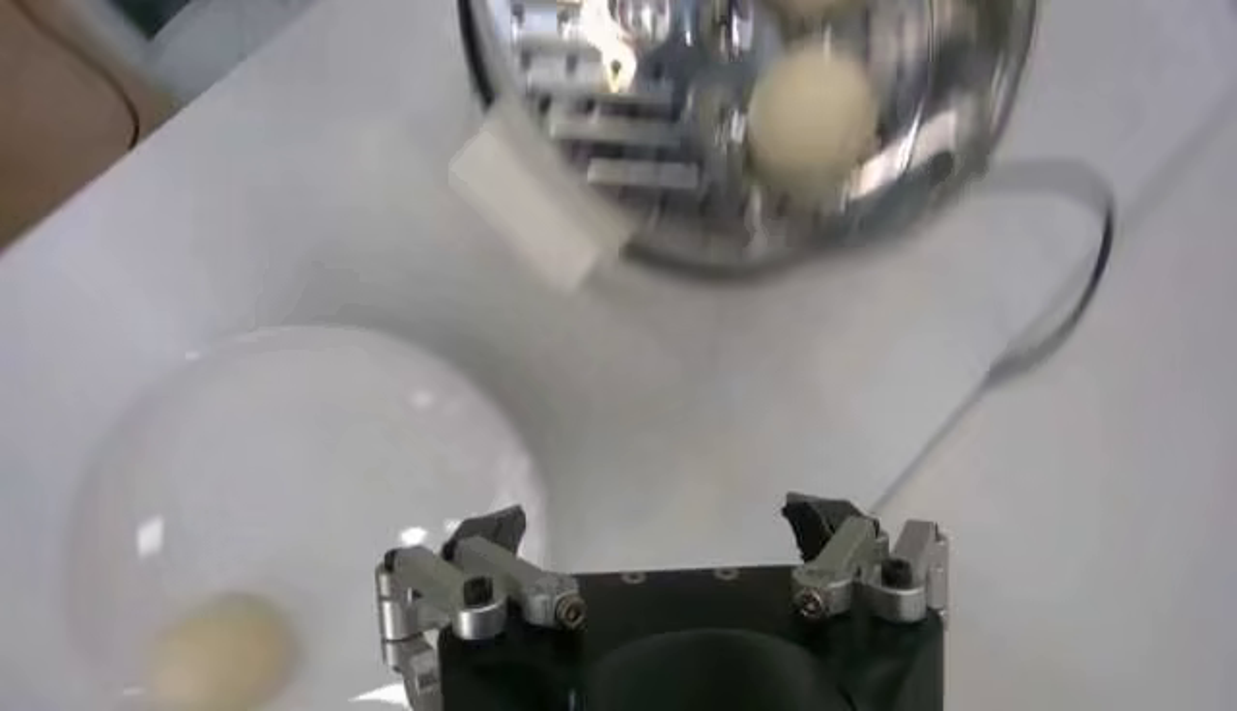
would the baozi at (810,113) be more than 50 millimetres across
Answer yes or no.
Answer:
Yes
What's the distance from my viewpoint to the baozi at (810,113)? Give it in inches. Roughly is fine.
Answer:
It's about 14 inches away.
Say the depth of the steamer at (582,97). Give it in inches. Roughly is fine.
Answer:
It's roughly 14 inches from the lens.
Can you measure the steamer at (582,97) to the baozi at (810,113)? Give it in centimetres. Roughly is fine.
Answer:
It comes to 13 centimetres.
